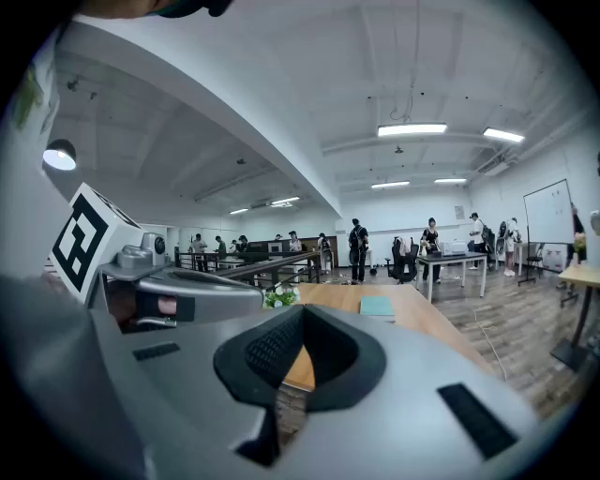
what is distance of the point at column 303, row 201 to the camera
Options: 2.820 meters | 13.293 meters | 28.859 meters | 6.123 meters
6.123 meters
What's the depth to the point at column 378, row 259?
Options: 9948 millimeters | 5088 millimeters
5088 millimeters
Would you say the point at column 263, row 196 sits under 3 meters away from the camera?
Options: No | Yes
No
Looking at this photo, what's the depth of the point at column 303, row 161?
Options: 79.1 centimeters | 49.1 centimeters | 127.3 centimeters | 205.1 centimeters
205.1 centimeters
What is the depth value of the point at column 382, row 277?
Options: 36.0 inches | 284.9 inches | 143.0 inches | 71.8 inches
143.0 inches
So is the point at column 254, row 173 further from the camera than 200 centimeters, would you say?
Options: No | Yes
Yes
